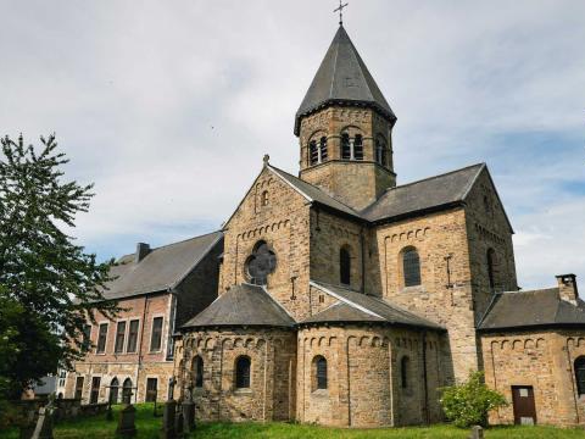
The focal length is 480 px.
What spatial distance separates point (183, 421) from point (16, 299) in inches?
278

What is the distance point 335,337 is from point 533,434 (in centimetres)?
715

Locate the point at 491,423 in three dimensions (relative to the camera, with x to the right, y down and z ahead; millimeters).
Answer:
(8065, 8254, 19302)

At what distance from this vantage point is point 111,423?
61.7 ft

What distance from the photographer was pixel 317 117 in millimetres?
29339

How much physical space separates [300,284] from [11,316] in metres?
10.8

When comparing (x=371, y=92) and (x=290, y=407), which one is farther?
(x=371, y=92)

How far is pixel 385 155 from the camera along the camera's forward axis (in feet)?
97.0

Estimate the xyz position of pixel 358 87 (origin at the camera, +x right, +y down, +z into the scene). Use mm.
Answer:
(4108, -8148, 29700)

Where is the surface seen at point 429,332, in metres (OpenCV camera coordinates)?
(5.83, 4.79, 20.37)

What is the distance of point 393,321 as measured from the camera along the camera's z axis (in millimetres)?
18203

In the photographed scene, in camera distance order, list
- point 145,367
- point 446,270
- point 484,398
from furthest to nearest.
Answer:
point 145,367 → point 446,270 → point 484,398

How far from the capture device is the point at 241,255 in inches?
964

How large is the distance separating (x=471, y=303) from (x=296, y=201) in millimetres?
8913

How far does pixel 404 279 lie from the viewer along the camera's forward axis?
2320 centimetres

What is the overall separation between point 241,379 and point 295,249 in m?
6.12

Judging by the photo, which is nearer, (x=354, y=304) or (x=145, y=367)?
(x=354, y=304)

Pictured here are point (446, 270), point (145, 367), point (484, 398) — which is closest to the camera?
point (484, 398)

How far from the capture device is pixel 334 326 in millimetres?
18158

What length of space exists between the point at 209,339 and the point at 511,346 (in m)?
12.3

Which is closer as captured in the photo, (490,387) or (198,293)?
(490,387)

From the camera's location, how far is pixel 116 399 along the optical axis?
101 feet

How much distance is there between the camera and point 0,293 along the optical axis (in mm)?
15437
